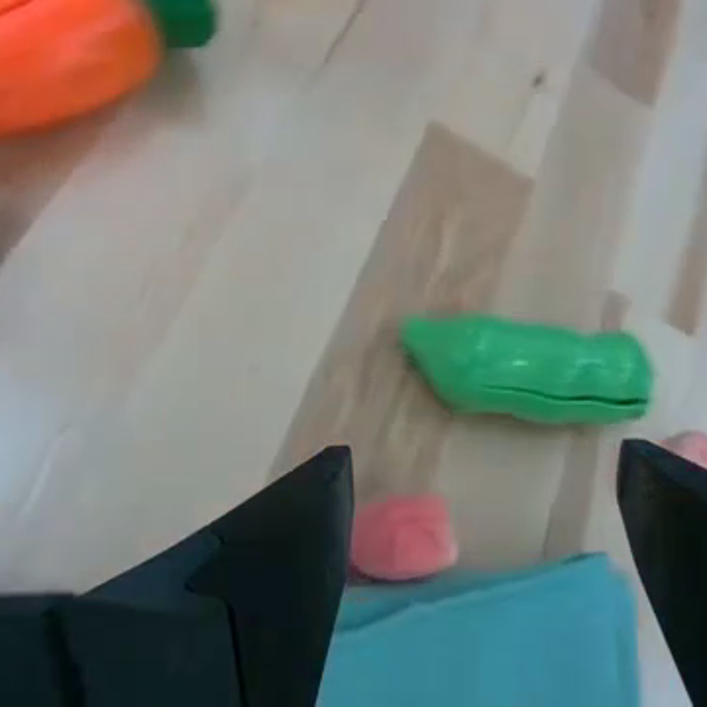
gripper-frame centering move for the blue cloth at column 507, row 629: right by 1.3 centimetres, then down by 7.5 centimetres
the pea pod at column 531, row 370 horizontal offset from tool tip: right by 2.2 centimetres
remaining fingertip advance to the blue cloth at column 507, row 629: 4.4 centimetres
